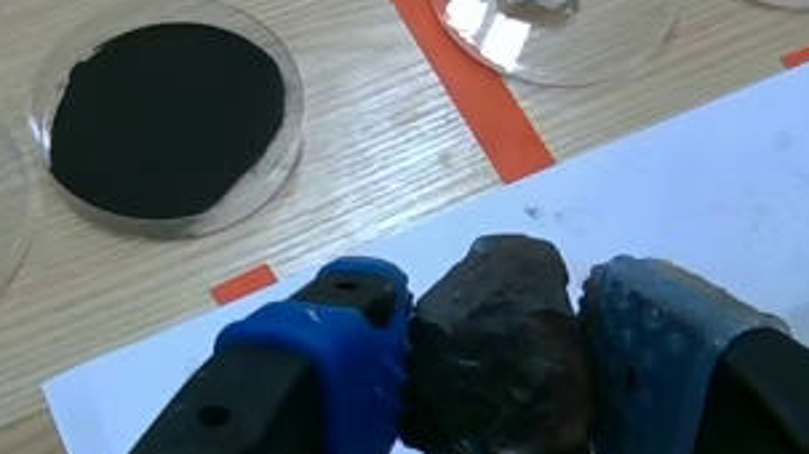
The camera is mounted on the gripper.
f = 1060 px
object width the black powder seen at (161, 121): 7.3 cm.
